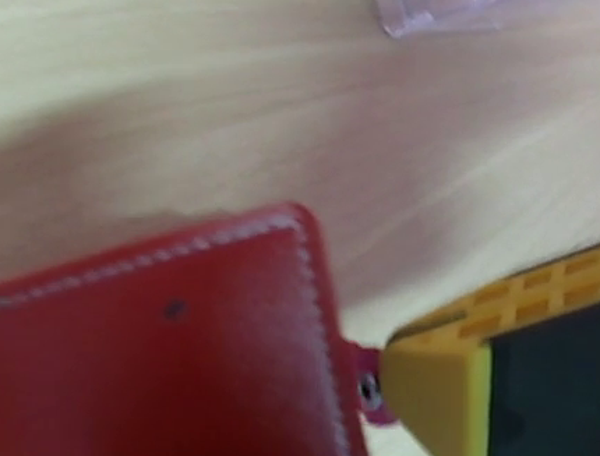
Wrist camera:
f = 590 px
**Question:** How much distance lies between the red stitched card holder @ 155,406 and the spot at 6,370, point to point? Use a full sentence.
**Answer:** The distance of the red stitched card holder @ 155,406 from the spot at 6,370 is about 1.1 inches.

**Question:** how far between the spot at 568,241 and the spot at 207,345
Use a full sentence.
**Answer:** The distance separating the spot at 568,241 and the spot at 207,345 is roughly 10.1 inches.

**Question:** Which is further into the scene, the spot at 27,258 or the spot at 568,241? Use a full sentence.
**Answer:** From the camera's viewpoint, the farther of the spot at 27,258 and the spot at 568,241 is the spot at 568,241.

**Question:** the red stitched card holder @ 155,406 vs the spot at 408,130, which is further away
Use a full sentence.
**Answer:** When the red stitched card holder @ 155,406 and the spot at 408,130 are compared by camera distance, the farther is the spot at 408,130.

**Question:** Depth to the spot at 250,441, please. Use a full sentence.
**Answer:** The camera is separated from the spot at 250,441 by 3.9 inches.

**Question:** Which of these two is further from the camera: the spot at 390,292, the spot at 207,345? Use a full sentence.
**Answer:** Comparing the spot at 390,292 with the spot at 207,345, the object at greater depth is the spot at 390,292.

